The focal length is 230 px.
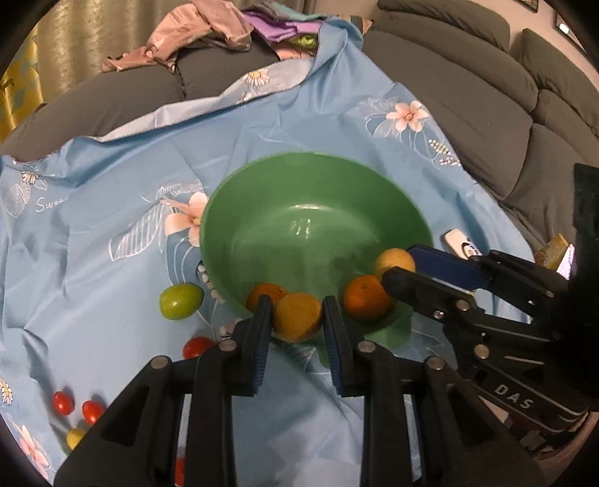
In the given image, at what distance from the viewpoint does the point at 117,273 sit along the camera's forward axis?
200 millimetres

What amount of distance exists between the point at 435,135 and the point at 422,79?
0.242 metres

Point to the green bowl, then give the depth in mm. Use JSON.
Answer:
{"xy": [262, 195], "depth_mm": 248}

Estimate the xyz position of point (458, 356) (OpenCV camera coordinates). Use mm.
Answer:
(67, 47, 71)

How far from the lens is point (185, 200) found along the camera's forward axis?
264 mm

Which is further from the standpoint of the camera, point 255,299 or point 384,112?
point 384,112

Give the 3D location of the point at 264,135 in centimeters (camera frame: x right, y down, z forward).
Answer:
(-6.6, -20.6, 39.3)

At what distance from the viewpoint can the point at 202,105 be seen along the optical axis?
0.390 metres

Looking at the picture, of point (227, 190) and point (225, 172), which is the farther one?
point (225, 172)

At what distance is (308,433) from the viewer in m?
0.125

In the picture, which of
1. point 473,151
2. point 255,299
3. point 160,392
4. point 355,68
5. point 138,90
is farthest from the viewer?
point 355,68

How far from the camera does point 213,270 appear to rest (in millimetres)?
154

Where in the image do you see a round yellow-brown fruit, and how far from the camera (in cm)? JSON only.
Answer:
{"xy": [298, 317], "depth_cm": 10.3}

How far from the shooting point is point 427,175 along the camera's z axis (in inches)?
16.04

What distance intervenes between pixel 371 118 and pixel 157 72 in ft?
1.773

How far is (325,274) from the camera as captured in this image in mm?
241

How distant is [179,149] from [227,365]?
1.346 ft

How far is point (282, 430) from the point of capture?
0.127 metres

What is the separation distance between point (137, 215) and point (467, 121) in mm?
798
